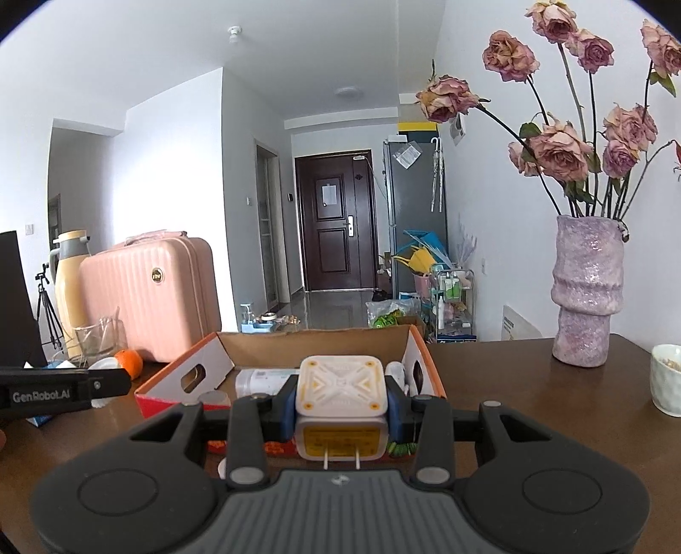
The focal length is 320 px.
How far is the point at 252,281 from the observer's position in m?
3.328

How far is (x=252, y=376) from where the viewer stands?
1.145 feet

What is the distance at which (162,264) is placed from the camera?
0.488m

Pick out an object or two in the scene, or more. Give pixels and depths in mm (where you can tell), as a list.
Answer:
- white cube charger (342, 385): 117 mm
- white bowl (666, 379)

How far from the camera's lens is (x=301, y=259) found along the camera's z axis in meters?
4.904

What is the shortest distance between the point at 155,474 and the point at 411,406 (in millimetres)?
78

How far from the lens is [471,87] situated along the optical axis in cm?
142.5

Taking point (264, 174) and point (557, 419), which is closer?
point (557, 419)

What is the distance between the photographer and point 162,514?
40 mm

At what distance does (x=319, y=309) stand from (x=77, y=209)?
3.558 m

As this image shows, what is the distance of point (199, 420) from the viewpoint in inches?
3.09

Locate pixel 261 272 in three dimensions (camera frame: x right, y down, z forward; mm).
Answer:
(-922, -401, 3566)

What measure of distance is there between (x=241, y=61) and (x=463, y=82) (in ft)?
10.080

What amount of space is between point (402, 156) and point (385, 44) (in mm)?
1149

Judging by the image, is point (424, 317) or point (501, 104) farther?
point (424, 317)

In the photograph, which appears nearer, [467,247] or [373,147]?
[467,247]

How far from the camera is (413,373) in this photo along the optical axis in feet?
1.367

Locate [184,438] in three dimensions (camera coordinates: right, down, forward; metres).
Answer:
(-0.039, 0.032, 0.067)
